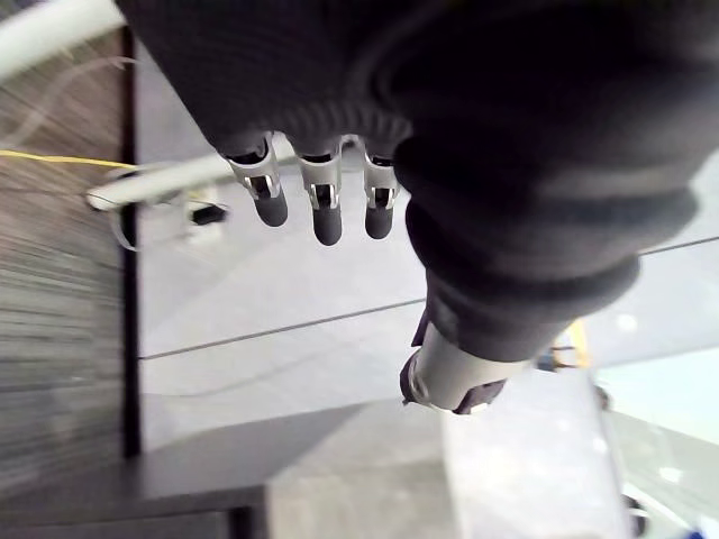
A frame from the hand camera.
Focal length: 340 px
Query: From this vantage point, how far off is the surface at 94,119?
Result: 93.0 cm
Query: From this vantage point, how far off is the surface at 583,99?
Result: 4.0 cm
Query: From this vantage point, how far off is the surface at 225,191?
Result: 92.2 cm
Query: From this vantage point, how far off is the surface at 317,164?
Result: 13.1 cm
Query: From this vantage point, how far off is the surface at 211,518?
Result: 27.7 cm
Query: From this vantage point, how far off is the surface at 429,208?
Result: 6.6 cm
